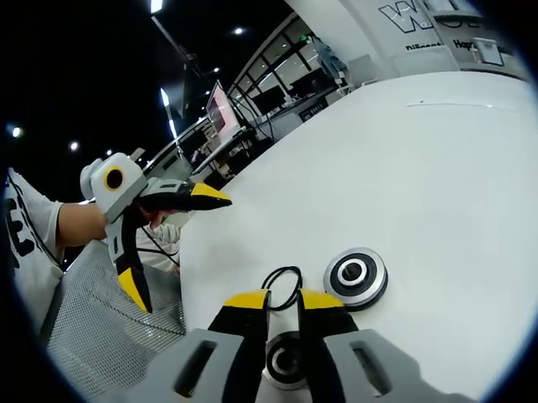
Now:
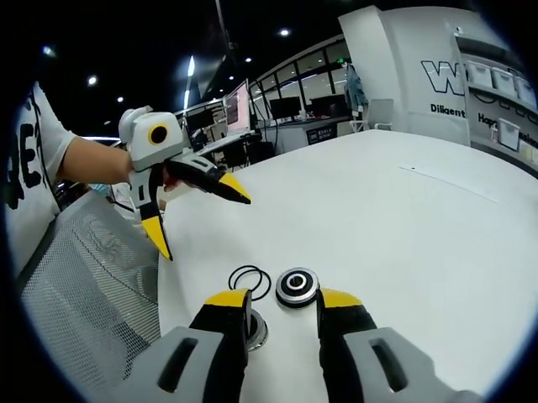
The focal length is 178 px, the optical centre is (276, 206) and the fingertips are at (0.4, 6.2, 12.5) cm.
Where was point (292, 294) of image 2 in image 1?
[351, 292]
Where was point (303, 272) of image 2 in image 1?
[356, 255]
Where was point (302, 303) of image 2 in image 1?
[369, 301]
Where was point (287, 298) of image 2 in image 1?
[346, 301]
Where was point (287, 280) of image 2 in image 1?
[338, 273]
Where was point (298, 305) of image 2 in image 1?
[363, 305]
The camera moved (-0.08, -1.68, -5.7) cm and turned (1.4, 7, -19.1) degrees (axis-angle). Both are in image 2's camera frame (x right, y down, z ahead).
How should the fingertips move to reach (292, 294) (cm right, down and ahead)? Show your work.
Match in image 1: (351, 292)
Lens distortion: too large to triangulate
Depth ~ 15.1 cm
Right of the camera ~ 1.5 cm
Down from the camera ~ 8.2 cm
Offset = (right, down, depth) - fingertips = (1.5, 8.2, 15.1) - (0.4, 6.2, 12.5) = (1.1, 2.0, 2.6) cm
Between the fingers? no
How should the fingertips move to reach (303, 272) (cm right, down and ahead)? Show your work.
Match in image 1: (356, 255)
Lens distortion: small
Corrected for the turn = (356, 255) rotated by (-1.4, -7, 19.1) degrees = (312, 277)
Disparity in x = 312 - 303 = 9 px, too small to triangulate
Depth ~ 17.0 cm
Right of the camera ~ 2.7 cm
Down from the camera ~ 6.7 cm
Offset = (right, down, depth) - fingertips = (2.7, 6.7, 17.0) - (0.4, 6.2, 12.5) = (2.3, 0.5, 4.5) cm
Between the fingers? no
